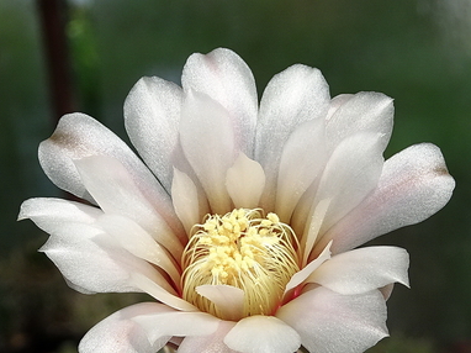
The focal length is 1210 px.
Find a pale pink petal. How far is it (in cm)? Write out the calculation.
Pixel: (98, 251)
Endpoints: (24, 204), (192, 310)
Size in pixels = √((192 − 24)² + (310 − 204)²) = 199 px
Physical size ≈ 2.6 cm
Distance from the camera = focal length × physical size ÷ size in pixels = 1210 × 2.6 ÷ 199 = 15.8 cm
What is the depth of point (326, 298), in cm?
15.5
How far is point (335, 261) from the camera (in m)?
0.158
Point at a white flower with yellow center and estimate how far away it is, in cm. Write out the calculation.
Pixel: (234, 222)
Endpoints: (46, 245), (449, 196)
Size in pixels = √((449 − 46)² + (245 − 196)²) = 406 px
Physical size ≈ 5.6 cm
Distance from the camera = focal length × physical size ÷ size in pixels = 1210 × 5.6 ÷ 406 = 16.7 cm
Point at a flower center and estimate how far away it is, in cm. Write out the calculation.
Pixel: (241, 259)
Endpoints: (181, 265), (296, 252)
Size in pixels = √((296 − 181)² + (265 − 252)²) = 116 px
Physical size ≈ 1.6 cm
Distance from the camera = focal length × physical size ÷ size in pixels = 1210 × 1.6 ÷ 116 = 16.7 cm
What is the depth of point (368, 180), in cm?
16.0
